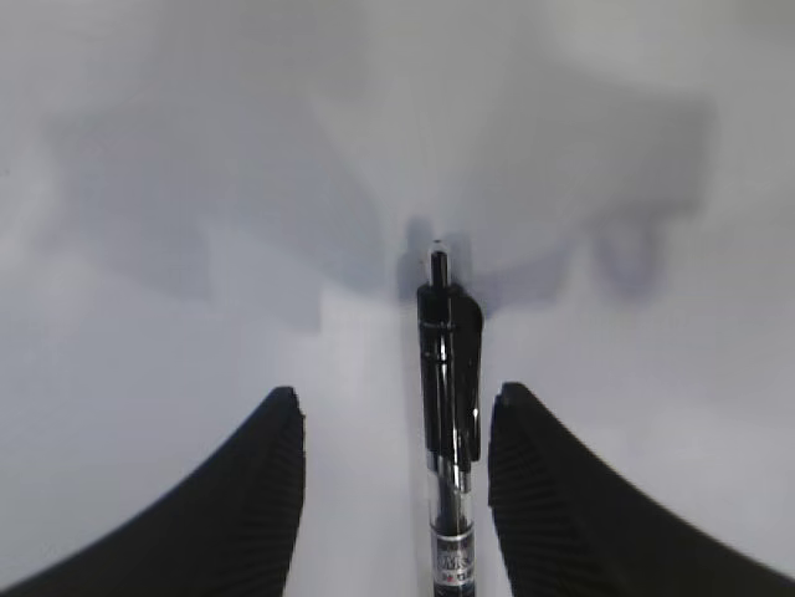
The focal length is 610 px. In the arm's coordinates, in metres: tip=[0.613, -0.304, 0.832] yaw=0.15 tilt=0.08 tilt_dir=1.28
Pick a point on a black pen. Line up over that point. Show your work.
Black pen: pixel (449, 411)
Where the gripper would land: (386, 325)
Offset right in the image ~ 0.014 m
Offset up in the image ~ -0.018 m
Image right, in the arm's axes = (cos(yaw), sin(yaw)) = (cos(0.15), sin(0.15)) = (0.989, 0.149)
Image up, in the arm's axes = (-sin(yaw), cos(yaw)) = (-0.149, 0.989)
Move = offset right * image right + offset up * image up = 0.014 * (0.989, 0.149) + (-0.018) * (-0.149, 0.989) = (0.017, -0.016) m
Target = tip + move = (0.613, -0.304) + (0.017, -0.016) = (0.630, -0.320) m
Distance to move = sqrt(0.017**2 + (-0.016)**2) = 0.023 m
Already lined up (within 0.02 m)? 0.023 >= 0.02, so no
